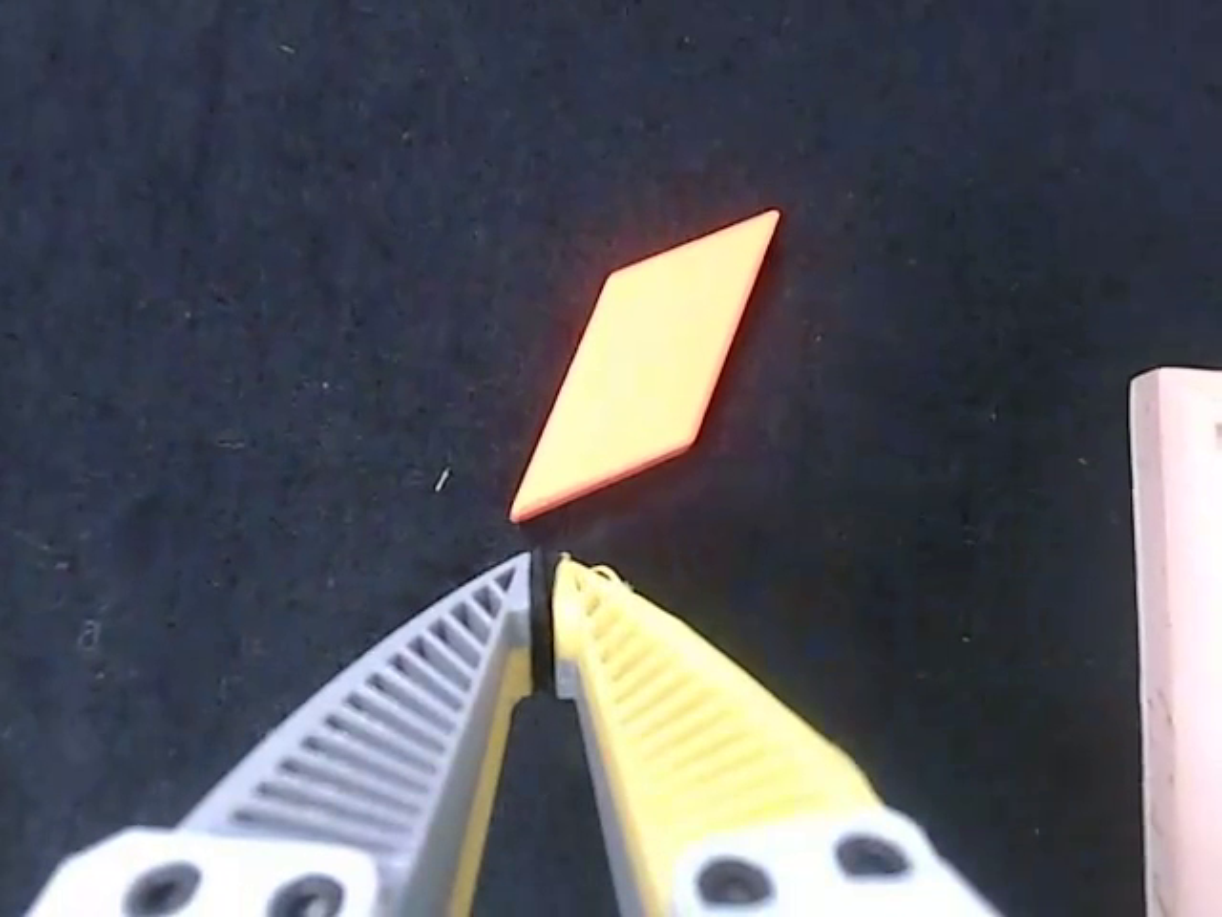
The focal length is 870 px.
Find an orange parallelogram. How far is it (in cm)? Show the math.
Position in the image: (650, 363)
Endpoints: (581, 339), (713, 394)
Apparent span = √((713 - 581)² + (394 - 339)²) = 143 px
Actual span ≈ 2.7 cm
Depth = focal length × actual span / apparent span = 870 × 2.7 / 143 = 16.4 cm
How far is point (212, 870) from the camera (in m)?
0.070
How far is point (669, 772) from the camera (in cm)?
8.9
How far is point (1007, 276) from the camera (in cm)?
17.1
